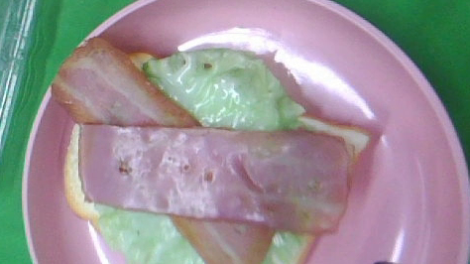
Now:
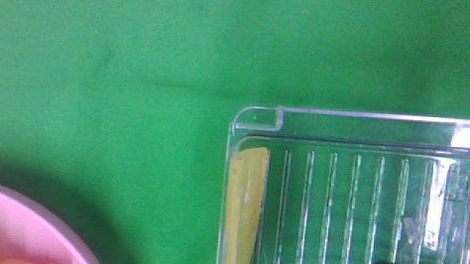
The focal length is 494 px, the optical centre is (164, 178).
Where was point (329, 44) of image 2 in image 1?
out of view
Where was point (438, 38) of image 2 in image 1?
out of view
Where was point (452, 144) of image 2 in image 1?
out of view
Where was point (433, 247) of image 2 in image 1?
out of view
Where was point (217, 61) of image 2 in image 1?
out of view
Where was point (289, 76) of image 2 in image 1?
out of view
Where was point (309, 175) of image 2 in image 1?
out of view
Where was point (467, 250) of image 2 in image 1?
out of view
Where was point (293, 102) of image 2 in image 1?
out of view
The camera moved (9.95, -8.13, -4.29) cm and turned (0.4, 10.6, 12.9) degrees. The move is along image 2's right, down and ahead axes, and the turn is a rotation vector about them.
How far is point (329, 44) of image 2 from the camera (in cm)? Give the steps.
Same point in image 1: out of view, so can't triangulate
Estimated depth ≈ 24.9 cm
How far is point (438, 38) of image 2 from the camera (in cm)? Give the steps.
Same point in image 1: out of view, so can't triangulate
Estimated depth ≈ 24.0 cm
